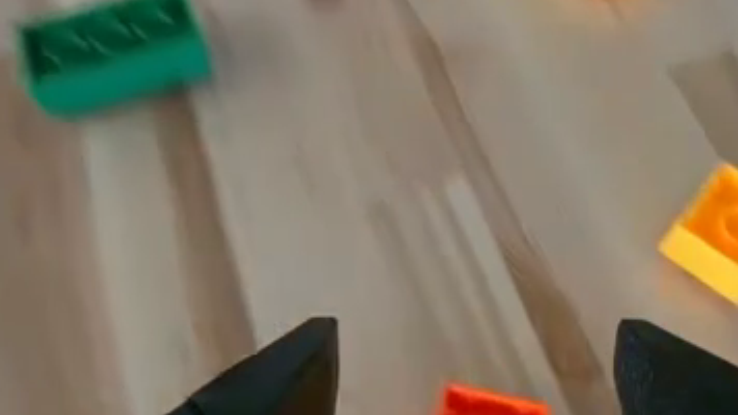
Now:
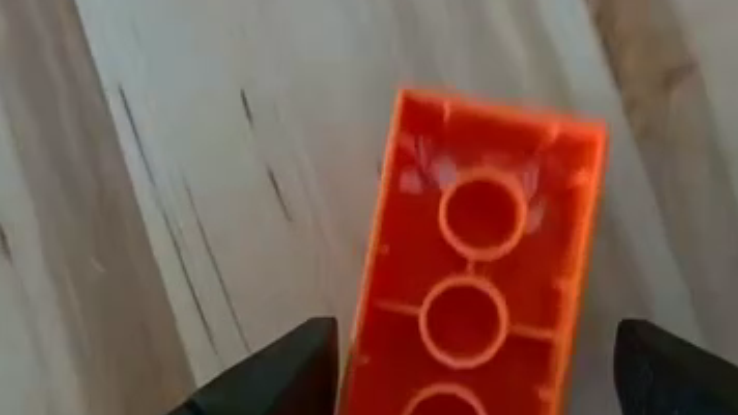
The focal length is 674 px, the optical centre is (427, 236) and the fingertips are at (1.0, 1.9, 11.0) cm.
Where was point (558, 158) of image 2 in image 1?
out of view
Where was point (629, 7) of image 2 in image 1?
[561, 336]
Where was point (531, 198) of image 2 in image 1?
out of view
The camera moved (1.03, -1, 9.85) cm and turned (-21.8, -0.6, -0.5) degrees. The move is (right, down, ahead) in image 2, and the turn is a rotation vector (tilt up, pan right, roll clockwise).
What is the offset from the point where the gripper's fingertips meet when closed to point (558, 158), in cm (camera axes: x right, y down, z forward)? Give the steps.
In image 1: out of view, so can't triangulate
Depth by eye ~ 9.8 cm
Right of the camera = (x - centre x) * depth / focal length = (558 - 427) * 9.8 / 674 = 1.9 cm
Down from the camera = (y - centre y) * depth / focal length = (158 - 236) * 9.8 / 674 = -1.1 cm
From the fingertips = (right, down, depth) - fingertips = (1.9, -1.1, 9.8) - (1.0, 1.9, 11.0) = (0.9, -3.0, -1.2) cm
Would closing now pinch that exact spot? no
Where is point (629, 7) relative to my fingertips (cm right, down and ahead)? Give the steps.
In image 1: (561, 336)
Lens distortion: small
Without the rotation = (561, 336) rotated by (21.8, 0.6, 0.5) degrees = (571, 77)
Shift in y = 77 - 7 = 70 px
Pixels from centre = 77 - 236 = -159 px
Depth = (focal length * move down - pixels from centre * move ahead) / shift = (674 * (-1) - (-159) * 9.85) / 70 = (-674 - (-1566.15)) / 70 = 892.15 / 70 = 12.7 cm
Right of the camera = (x - centre x) * depth / focal length = (629 - 427) * 12.7 / 674 = 3.8 cm
Down from the camera = (y - centre y) * depth / focal length = (7 - 236) * 12.7 / 674 = -4.3 cm
From the fingertips = (right, down, depth) - fingertips = (3.8, -4.3, 12.7) - (1.0, 1.9, 11.0) = (2.8, -6.2, 1.7) cm
Would closing now pinch that exact spot? no
